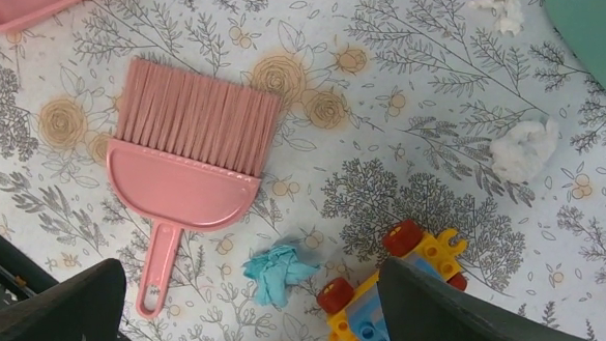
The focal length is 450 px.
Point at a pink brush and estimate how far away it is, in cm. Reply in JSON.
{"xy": [186, 151], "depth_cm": 33.8}
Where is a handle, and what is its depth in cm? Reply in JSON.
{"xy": [166, 231], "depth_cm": 35.1}
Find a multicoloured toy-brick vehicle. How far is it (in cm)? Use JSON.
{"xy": [351, 306], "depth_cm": 31.1}
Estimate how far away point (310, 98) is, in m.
0.331
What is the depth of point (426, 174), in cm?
32.9
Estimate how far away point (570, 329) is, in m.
0.331
